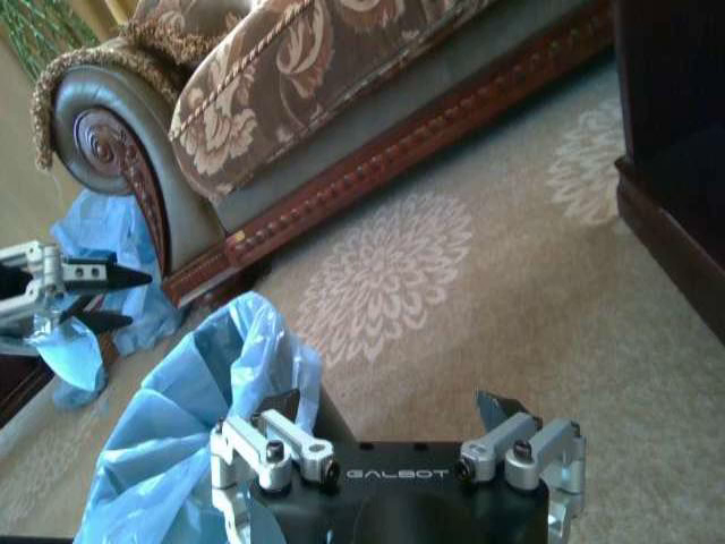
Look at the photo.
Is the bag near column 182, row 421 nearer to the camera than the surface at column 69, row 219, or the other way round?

the bag near column 182, row 421

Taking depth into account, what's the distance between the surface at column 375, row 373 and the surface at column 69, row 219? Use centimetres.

about 141.5 cm

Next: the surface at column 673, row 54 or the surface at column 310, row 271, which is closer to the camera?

the surface at column 673, row 54

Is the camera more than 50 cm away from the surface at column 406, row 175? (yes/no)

yes

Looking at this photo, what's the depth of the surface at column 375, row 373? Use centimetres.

about 66.4 cm

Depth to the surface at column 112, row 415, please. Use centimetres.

about 112.4 cm

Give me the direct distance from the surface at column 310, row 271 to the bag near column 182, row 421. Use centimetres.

about 64.5 cm

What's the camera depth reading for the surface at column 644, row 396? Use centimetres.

about 42.0 cm

